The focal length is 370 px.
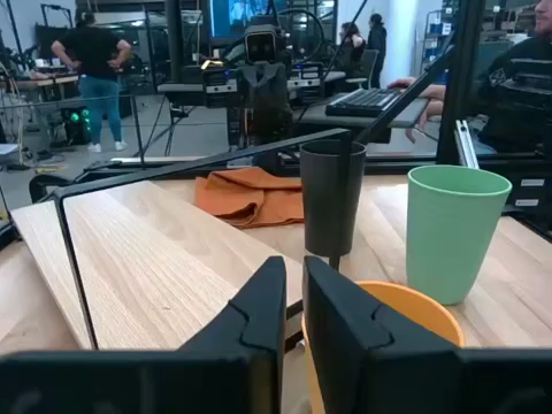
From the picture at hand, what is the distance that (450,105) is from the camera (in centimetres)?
71.7

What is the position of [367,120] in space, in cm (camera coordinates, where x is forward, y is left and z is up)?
(97.2, -23.5, 22.4)

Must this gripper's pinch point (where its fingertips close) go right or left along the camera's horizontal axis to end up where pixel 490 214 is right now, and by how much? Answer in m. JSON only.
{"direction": "right", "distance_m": 0.178}

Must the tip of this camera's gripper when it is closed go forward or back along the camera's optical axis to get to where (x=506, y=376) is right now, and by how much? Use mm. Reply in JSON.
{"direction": "back", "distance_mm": 73}

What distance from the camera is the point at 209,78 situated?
1.926 ft

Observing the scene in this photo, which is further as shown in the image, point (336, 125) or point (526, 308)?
point (336, 125)

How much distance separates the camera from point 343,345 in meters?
0.070

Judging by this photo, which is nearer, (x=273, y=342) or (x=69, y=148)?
(x=273, y=342)

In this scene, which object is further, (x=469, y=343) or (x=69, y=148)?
(x=69, y=148)

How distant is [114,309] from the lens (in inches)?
11.65

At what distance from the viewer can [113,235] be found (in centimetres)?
42.2

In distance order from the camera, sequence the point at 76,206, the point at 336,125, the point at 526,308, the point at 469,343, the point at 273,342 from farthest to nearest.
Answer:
the point at 336,125 → the point at 76,206 → the point at 526,308 → the point at 469,343 → the point at 273,342

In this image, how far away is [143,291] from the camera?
0.319m

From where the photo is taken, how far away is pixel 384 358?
0.055 metres

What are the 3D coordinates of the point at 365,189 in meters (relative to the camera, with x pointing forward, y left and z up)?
(0.691, -0.162, 0.032)

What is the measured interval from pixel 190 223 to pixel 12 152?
4.117 meters

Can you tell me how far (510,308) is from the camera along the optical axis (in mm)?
359

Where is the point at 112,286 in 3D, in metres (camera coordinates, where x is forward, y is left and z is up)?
(0.325, 0.147, -0.072)

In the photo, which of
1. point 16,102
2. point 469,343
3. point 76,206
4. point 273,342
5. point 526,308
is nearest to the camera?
point 273,342

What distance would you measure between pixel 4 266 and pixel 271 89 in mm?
431

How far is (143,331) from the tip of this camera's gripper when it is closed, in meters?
0.207

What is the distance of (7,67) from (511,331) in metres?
4.555

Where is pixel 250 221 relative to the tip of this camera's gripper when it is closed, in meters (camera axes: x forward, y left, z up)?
(0.458, 0.046, -0.002)

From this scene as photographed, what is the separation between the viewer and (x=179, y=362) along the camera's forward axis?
0.034m

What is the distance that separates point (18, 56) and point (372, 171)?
4202mm

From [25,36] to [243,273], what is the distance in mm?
4670

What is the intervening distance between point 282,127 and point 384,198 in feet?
0.777
